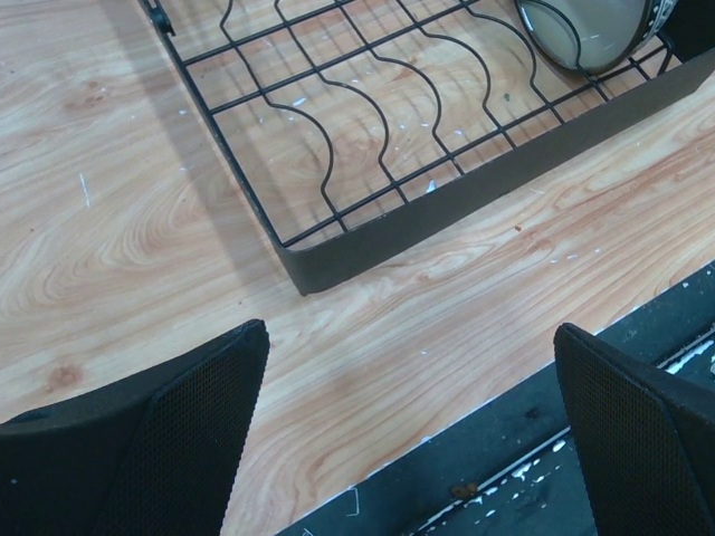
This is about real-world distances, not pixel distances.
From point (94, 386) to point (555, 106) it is 0.309 metres.
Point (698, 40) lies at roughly 0.271 metres from the camera.
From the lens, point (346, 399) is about 0.244 metres away.
